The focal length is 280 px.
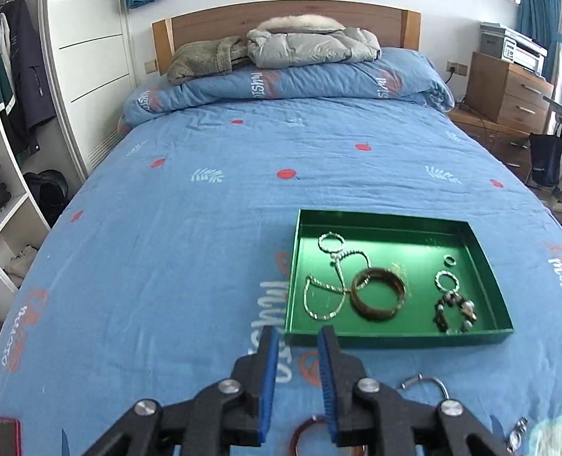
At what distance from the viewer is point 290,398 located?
0.253m

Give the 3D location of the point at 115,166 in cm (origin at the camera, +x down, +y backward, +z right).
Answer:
(-21.3, -76.9, -53.7)

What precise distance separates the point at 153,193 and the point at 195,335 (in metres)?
0.394

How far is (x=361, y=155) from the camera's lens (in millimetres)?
665

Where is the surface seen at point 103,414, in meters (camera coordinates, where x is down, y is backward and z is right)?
(0.224, -0.235, -0.233)

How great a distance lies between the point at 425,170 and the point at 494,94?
1318 millimetres

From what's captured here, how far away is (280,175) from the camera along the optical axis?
591 millimetres

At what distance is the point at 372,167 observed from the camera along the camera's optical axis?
2.021ft

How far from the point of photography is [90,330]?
33.0cm

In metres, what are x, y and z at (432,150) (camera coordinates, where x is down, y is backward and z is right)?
(-0.244, -0.713, 0.444)

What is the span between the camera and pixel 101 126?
3.975 ft

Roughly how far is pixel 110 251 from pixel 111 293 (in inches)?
4.37

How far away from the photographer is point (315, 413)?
0.778ft

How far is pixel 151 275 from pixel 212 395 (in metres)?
0.383

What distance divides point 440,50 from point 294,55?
3.694ft

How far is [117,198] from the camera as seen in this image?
0.608 meters

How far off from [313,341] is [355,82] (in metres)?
1.136

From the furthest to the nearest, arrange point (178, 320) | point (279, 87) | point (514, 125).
point (514, 125)
point (279, 87)
point (178, 320)

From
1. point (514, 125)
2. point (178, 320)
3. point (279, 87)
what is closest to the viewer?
point (178, 320)

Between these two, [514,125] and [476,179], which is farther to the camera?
[514,125]

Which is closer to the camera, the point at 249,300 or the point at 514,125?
the point at 249,300

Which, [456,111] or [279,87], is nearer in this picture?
[279,87]

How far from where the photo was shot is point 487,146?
1.315m
